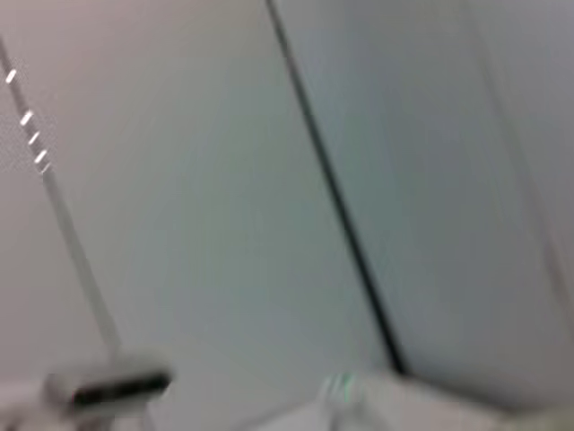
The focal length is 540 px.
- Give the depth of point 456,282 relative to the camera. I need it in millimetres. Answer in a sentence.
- Point 456,282 is at a depth of 697mm.
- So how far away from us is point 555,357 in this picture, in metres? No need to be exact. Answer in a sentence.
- The camera is separated from point 555,357 by 0.58m.
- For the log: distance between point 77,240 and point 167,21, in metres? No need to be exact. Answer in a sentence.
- The real-world distance between point 77,240 and point 167,21 is approximately 0.35m.
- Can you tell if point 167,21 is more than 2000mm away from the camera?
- no
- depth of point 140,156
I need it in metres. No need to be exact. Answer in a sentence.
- The range from the camera to point 140,156 is 0.80m.
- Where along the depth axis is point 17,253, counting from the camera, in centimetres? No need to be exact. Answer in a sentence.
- Point 17,253 appears at a camera distance of 73cm.
